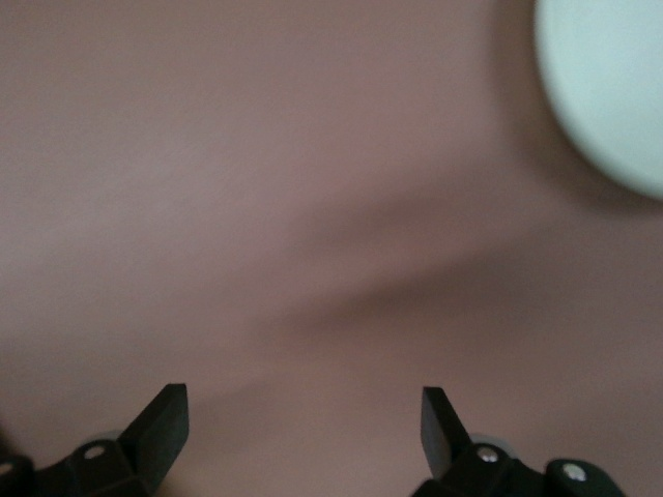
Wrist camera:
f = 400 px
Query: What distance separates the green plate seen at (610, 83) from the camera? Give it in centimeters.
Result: 24.9 cm or so.
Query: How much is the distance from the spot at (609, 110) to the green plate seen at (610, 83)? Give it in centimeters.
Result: It comes to 1.6 cm.
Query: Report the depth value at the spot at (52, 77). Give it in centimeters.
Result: Its depth is about 25.5 cm.
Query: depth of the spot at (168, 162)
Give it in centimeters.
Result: Looks like 26.3 cm.
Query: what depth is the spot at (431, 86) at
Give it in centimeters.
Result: I'd estimate 25.4 cm.
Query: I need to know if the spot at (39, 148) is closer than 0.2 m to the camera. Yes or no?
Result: no
